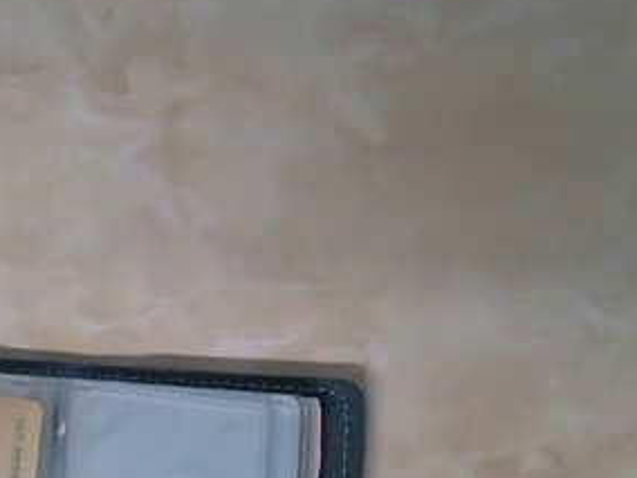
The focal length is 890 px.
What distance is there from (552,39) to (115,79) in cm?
10.8

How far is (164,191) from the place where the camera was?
22.5 centimetres

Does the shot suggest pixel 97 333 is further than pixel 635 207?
Yes

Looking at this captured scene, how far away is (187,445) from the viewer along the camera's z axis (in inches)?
7.87

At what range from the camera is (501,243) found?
0.657 feet

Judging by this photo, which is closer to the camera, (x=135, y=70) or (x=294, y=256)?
(x=294, y=256)

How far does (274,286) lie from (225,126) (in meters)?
0.043

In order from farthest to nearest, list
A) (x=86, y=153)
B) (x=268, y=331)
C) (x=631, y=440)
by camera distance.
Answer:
1. (x=86, y=153)
2. (x=268, y=331)
3. (x=631, y=440)

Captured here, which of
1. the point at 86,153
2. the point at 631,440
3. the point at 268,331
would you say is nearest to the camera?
the point at 631,440

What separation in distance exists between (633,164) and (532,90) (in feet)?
0.087

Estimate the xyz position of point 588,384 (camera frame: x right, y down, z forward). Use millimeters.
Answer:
(55, 30, 190)

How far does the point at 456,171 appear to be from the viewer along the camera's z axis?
20.6 centimetres

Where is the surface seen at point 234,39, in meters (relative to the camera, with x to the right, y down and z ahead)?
(-0.022, -0.050, 0.227)

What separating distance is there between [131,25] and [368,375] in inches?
4.42

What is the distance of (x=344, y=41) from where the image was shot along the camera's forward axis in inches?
8.61

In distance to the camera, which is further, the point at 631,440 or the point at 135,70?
the point at 135,70

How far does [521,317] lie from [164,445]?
85mm

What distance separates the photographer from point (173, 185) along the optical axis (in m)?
0.225

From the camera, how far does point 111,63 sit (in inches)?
9.32

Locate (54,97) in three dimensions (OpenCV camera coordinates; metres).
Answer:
(-0.072, -0.039, 0.240)

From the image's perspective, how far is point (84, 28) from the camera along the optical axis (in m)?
0.241

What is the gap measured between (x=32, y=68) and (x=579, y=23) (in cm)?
14.0

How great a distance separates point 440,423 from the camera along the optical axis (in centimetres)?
19.6
